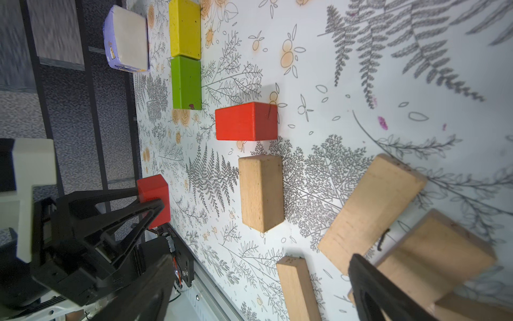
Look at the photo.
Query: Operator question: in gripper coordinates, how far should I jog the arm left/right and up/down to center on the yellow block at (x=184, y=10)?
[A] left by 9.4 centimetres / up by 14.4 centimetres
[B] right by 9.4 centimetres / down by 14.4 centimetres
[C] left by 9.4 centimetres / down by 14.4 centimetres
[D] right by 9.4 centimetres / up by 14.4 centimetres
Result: A
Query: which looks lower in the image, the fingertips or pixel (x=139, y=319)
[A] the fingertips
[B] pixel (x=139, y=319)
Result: B
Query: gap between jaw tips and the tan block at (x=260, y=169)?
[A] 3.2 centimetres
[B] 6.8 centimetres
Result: B
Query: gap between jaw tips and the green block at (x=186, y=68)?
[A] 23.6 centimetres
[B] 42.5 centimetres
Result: A
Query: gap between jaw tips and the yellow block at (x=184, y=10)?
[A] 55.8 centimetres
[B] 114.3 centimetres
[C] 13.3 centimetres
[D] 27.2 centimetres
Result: D
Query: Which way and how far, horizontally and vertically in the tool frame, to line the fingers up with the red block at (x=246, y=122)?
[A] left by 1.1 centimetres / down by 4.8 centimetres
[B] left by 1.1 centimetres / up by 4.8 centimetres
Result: B
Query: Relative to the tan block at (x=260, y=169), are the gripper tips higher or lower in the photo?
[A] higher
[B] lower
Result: B
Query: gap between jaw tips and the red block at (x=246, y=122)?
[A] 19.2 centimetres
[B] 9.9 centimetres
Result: B
